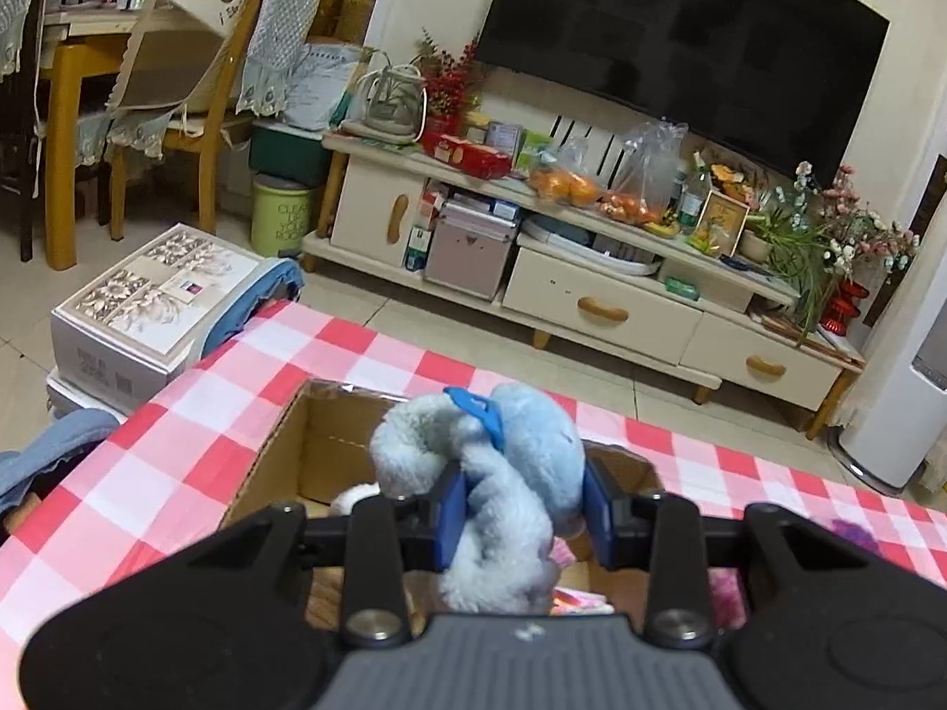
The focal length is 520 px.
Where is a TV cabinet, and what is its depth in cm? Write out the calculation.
Location: (602, 308)
Opposite edges: (562, 336), (603, 217)
Size in pixels = √((603 − 562)² + (336 − 217)²) = 126 px
Physical size ≈ 34.7 cm
Distance from the camera = focal length × physical size ÷ size in pixels = 520 × 34.7 ÷ 126 = 143.2 cm
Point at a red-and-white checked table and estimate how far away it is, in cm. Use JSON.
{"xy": [184, 447], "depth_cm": 30.8}
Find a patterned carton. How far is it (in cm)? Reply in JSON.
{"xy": [142, 308], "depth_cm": 41.3}
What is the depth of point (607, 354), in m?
1.596
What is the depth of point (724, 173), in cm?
145.7
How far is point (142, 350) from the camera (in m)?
0.379
